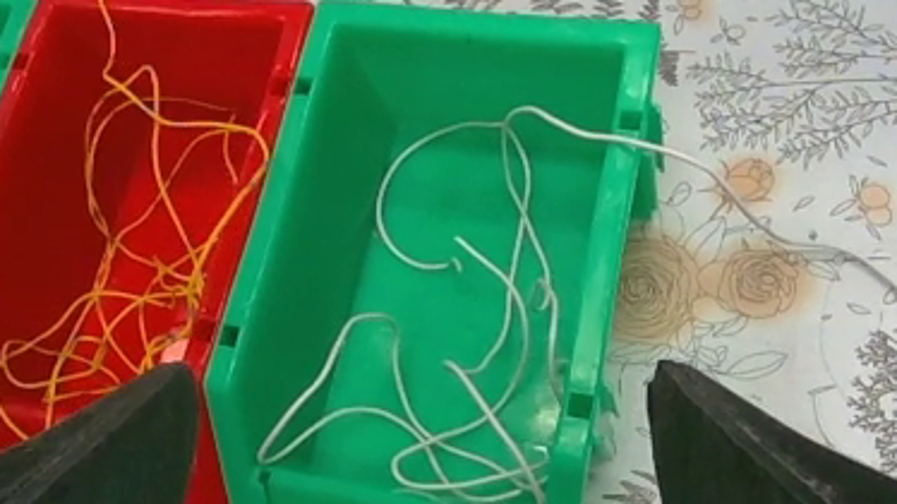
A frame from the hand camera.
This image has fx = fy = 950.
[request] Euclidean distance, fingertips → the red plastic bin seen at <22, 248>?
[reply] About 0.270 m.
